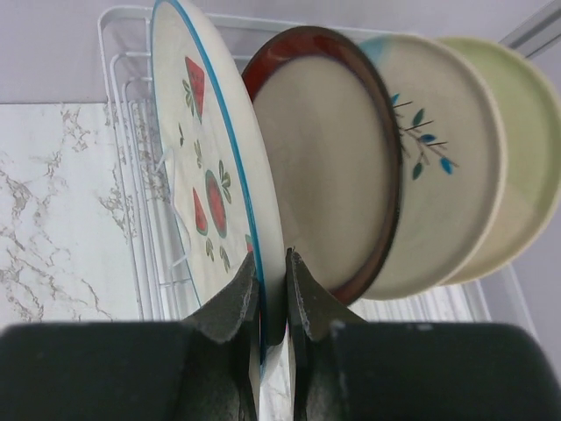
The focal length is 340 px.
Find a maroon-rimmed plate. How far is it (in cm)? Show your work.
Pixel: (318, 94)
Edge pixels: (301, 26), (367, 289)
Span in the image = sqrt((367 - 301)^2 + (289 - 26)^2) = 271 px
Real span ≈ 17.0 cm
Distance from the camera = focal length * real span / span in the image = 340 * 17.0 / 271 = 21.3 cm
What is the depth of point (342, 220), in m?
0.22
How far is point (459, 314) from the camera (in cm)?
41.6
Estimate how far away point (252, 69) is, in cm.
27.5
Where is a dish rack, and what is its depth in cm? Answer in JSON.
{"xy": [166, 293], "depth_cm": 30.4}
